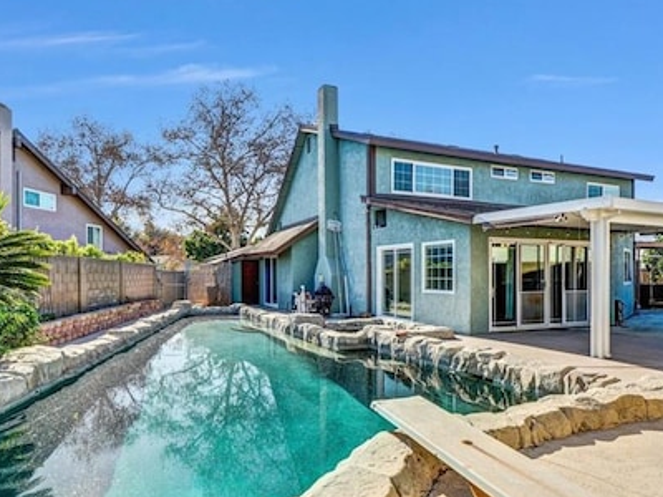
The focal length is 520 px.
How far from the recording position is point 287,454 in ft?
20.0

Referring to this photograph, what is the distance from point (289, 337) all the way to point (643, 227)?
32.1ft

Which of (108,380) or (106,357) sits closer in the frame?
(108,380)

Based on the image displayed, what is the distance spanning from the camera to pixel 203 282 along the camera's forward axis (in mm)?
25352

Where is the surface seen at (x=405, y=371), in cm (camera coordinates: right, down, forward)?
(148, 250, 1040)

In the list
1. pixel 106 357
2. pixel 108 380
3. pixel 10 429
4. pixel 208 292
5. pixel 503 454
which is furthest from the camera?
pixel 208 292

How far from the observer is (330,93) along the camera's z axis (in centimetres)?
1875

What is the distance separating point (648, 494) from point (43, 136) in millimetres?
34606

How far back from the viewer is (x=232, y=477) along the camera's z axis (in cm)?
543

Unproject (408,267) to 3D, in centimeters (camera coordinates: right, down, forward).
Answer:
(218, 56, 1486)

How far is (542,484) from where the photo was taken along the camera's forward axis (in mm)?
3022

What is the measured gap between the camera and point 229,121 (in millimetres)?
30126

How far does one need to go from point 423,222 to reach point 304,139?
28.0 feet

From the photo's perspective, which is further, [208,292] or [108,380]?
[208,292]

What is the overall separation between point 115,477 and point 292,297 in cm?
1461

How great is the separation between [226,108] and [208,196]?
5.13 meters

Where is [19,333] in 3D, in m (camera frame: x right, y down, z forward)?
(-5.75, 1.58, 9.46)

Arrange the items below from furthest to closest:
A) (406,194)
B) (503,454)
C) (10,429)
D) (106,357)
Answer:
(406,194), (106,357), (10,429), (503,454)

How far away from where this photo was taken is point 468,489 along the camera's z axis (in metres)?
3.74

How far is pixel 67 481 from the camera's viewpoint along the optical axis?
5185mm

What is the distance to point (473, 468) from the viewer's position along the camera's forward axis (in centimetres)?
329

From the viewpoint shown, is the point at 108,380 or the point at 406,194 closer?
the point at 108,380

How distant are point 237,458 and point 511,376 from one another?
16.1ft
